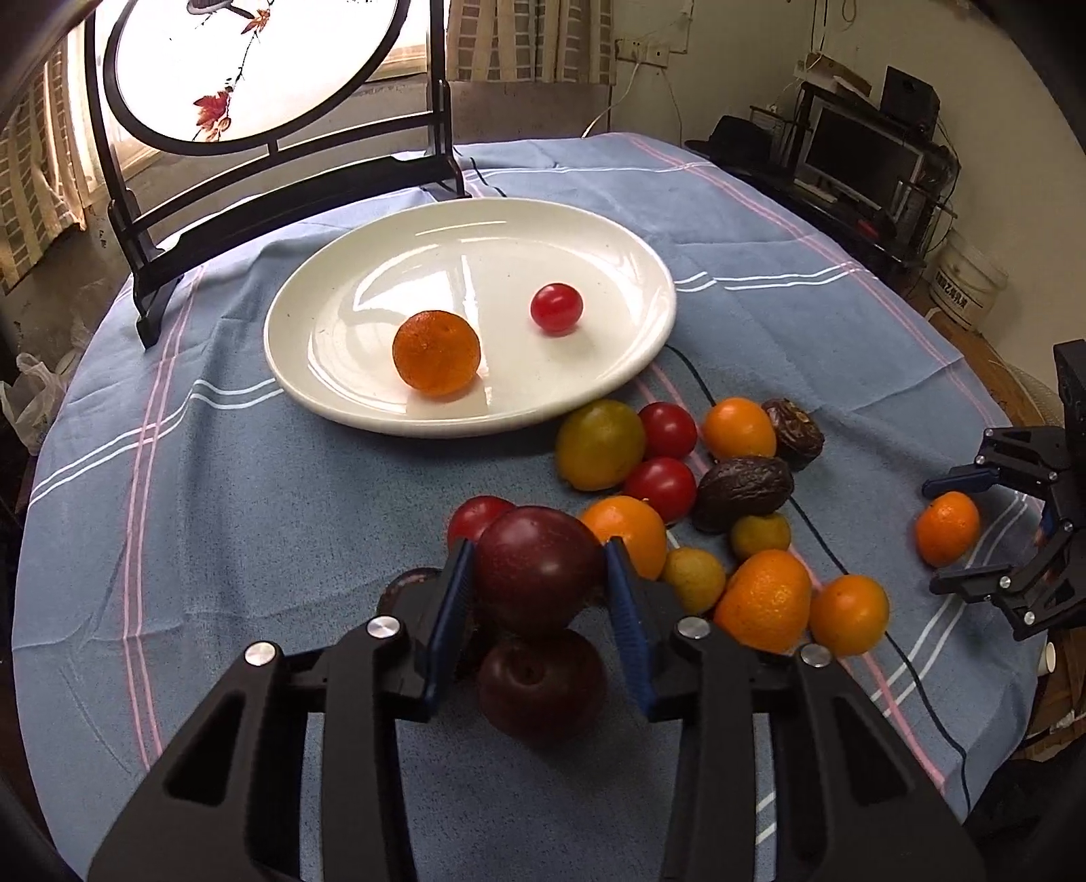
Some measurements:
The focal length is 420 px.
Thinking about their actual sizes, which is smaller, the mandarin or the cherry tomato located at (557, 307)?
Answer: the cherry tomato
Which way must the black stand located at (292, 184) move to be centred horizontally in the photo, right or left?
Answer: right
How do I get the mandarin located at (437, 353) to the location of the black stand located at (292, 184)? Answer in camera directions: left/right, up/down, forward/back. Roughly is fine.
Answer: left: 196 mm, up: 217 mm and forward: 114 mm
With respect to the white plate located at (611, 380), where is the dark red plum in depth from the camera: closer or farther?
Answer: closer
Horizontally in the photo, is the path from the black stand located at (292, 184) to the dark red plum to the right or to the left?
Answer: right
